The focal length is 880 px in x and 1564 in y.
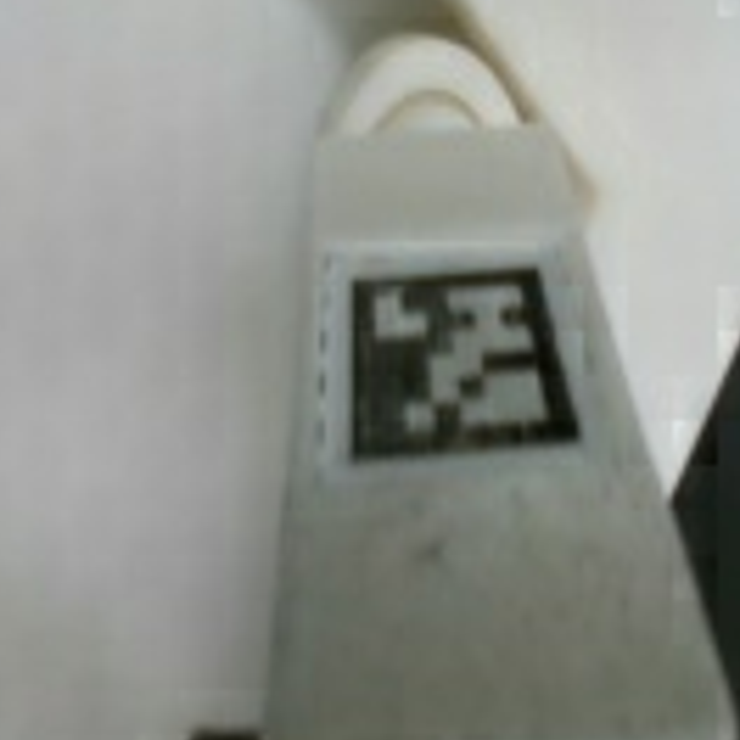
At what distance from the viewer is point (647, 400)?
134 millimetres

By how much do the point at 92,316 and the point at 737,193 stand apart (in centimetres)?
10.3

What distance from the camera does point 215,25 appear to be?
0.474ft

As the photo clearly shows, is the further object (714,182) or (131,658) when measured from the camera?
(131,658)

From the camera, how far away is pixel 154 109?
146 mm

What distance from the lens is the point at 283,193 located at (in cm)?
14.9

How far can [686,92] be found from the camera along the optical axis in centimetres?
12.8

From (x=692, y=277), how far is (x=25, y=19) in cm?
10.6

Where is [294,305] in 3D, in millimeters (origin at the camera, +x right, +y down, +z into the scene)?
(-13, -6, 152)

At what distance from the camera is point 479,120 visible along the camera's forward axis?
126 millimetres

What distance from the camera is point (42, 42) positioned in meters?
0.143

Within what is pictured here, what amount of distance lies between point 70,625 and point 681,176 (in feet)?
0.358

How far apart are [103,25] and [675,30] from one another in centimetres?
8.9

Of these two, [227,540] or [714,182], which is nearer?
[714,182]

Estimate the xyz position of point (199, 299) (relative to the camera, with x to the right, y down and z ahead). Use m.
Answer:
(-0.029, -0.007, 0.150)

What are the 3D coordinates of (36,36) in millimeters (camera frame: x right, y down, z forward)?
(-53, -30, 143)

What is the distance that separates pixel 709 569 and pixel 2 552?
0.129 meters

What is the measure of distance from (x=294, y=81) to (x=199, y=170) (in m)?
0.018

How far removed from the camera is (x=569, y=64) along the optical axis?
126mm

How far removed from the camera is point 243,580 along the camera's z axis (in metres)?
0.158

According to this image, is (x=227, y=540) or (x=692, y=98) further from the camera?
(x=227, y=540)
